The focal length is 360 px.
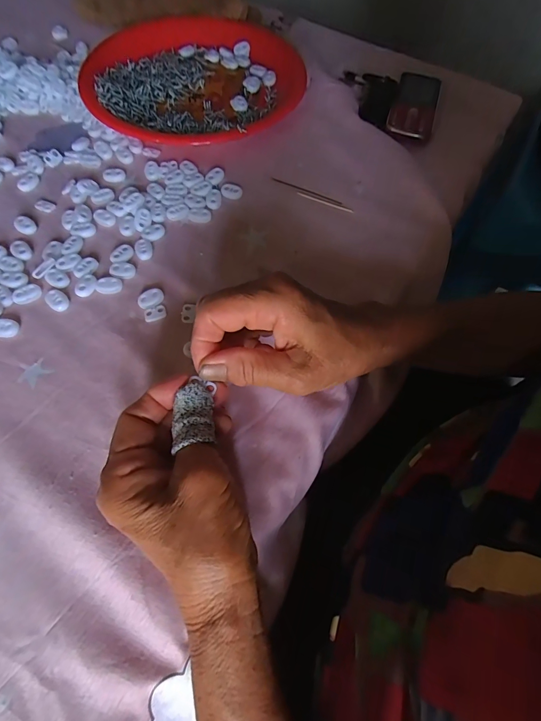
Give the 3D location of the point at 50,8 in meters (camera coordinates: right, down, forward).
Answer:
(-0.311, -0.498, 0.511)

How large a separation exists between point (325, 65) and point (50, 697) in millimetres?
652

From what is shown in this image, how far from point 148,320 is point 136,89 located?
309 millimetres

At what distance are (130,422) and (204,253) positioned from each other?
0.19m

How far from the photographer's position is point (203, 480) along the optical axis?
0.589 ft

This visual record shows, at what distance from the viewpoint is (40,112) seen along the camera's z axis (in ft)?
1.36

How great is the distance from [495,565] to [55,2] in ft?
2.68

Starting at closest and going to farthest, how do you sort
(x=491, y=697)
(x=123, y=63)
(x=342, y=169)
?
(x=491, y=697) < (x=342, y=169) < (x=123, y=63)

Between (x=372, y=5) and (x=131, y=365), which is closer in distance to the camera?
(x=131, y=365)

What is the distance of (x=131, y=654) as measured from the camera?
20.6 centimetres

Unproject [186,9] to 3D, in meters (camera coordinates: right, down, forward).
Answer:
(-0.111, -0.466, 0.479)

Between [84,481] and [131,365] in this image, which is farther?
[131,365]

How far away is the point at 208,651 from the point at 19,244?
0.35m

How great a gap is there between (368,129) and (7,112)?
40.7 centimetres

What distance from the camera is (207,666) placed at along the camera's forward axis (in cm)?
16.1

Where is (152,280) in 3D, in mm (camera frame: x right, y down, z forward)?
(-104, -71, 320)

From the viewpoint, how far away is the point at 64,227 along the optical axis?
0.34 meters

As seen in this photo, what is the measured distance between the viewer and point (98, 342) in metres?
0.29

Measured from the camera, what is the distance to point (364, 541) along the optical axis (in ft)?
0.75

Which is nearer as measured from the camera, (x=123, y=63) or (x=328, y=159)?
(x=328, y=159)

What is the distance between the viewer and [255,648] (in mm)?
169

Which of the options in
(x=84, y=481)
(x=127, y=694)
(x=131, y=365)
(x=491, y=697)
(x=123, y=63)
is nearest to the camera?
(x=491, y=697)

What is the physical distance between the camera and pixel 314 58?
461mm
